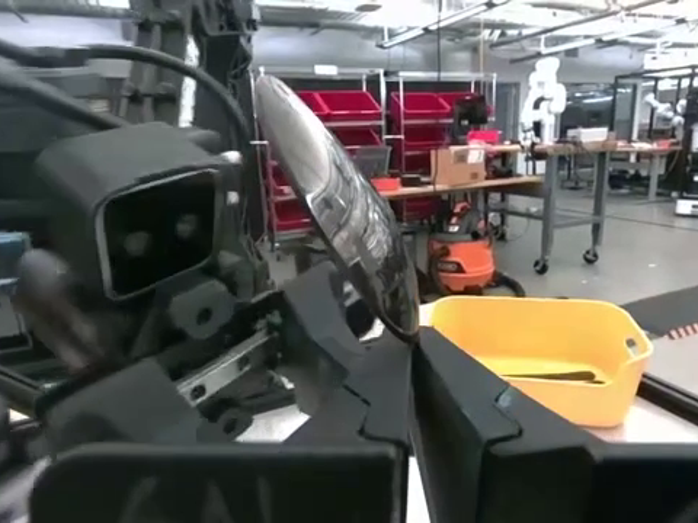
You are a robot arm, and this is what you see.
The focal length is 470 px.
| distance from camera to the spot at pixel column 394, row 28 | 5.07 m. |
| dist the spot at pixel column 643, row 29 to the spot at pixel column 681, row 132 | 1.19 m. |
| camera-nearest of the spot at pixel column 681, row 132 and the spot at pixel column 338, row 352 | The spot at pixel column 338, row 352. |
| viewer distance to the spot at pixel column 595, row 111 | 5.09 m. |
| depth to the spot at pixel column 643, row 29 | 4.98 m. |
